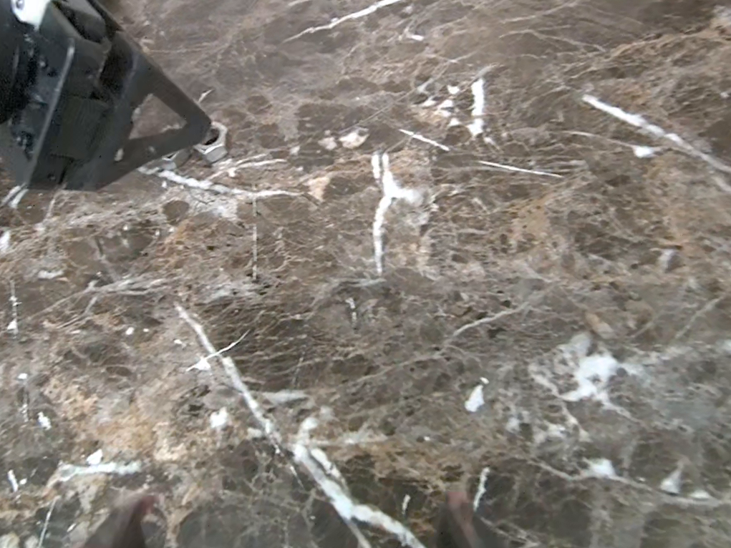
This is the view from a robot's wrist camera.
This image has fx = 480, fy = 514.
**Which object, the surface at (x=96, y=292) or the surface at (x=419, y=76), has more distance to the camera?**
The surface at (x=419, y=76)

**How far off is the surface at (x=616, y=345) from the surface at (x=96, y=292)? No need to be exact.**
0.25m

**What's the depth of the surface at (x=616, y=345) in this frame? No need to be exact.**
0.22m

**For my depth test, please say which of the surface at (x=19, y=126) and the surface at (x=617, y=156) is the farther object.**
The surface at (x=617, y=156)

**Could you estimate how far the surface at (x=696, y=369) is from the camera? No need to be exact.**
0.22m

